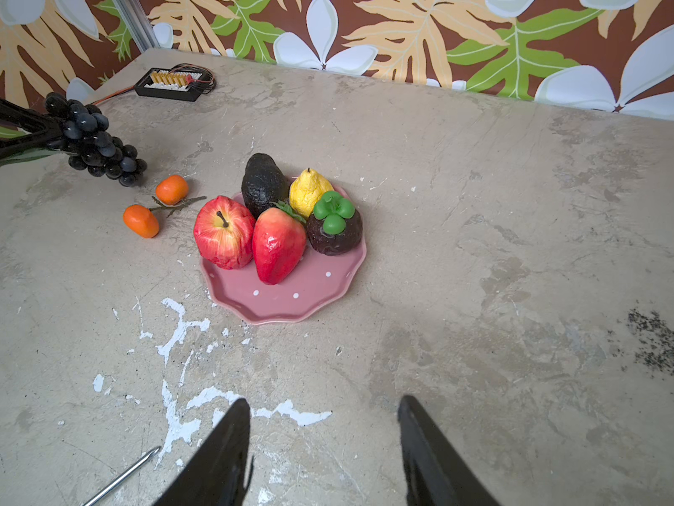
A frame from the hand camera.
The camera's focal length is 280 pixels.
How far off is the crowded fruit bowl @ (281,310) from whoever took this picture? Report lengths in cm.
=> approximately 31 centimetres
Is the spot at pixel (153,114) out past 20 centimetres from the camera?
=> yes
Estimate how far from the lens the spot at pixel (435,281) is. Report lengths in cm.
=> approximately 32 centimetres
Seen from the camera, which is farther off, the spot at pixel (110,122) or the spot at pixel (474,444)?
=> the spot at pixel (110,122)
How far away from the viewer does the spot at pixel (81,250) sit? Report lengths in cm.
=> approximately 37 centimetres
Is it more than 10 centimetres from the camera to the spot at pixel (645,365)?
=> yes
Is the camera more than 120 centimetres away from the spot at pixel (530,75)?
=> no
